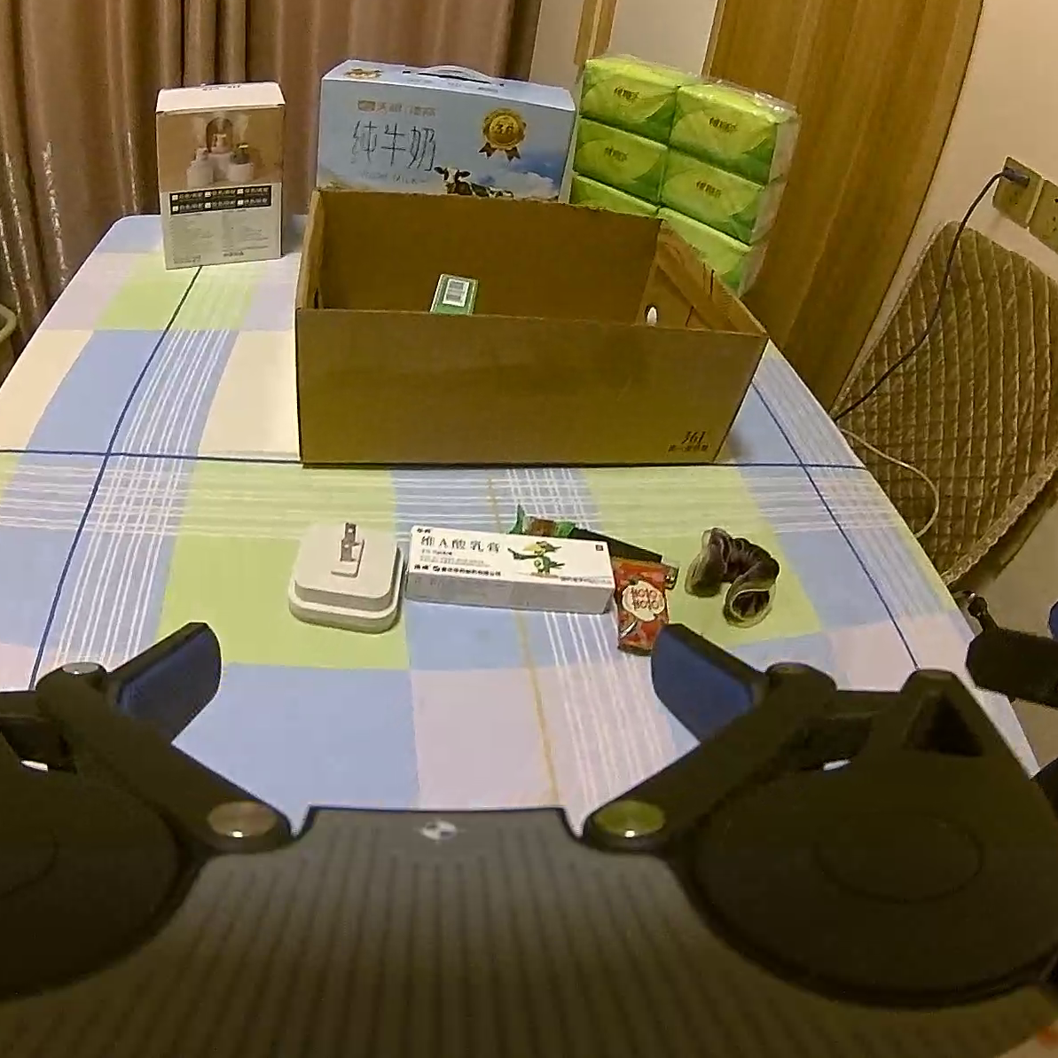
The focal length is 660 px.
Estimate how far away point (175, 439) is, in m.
0.474
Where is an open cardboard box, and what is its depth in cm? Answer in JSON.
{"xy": [507, 383], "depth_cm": 43.5}
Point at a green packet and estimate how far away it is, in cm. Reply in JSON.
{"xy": [537, 524], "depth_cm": 43.5}
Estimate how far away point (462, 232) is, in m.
0.570
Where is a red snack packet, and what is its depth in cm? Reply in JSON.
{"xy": [641, 611], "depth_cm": 38.5}
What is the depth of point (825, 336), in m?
1.025
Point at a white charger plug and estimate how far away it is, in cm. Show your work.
Pixel: (346, 581)
Edge pixels: (292, 566), (400, 585)
Span in the image = √((400 − 292)² + (585 − 566)²) = 110 px
Physical span ≈ 6.2 cm
Depth = focal length × physical span ÷ span in the image = 660 × 6.2 ÷ 110 = 37.2 cm
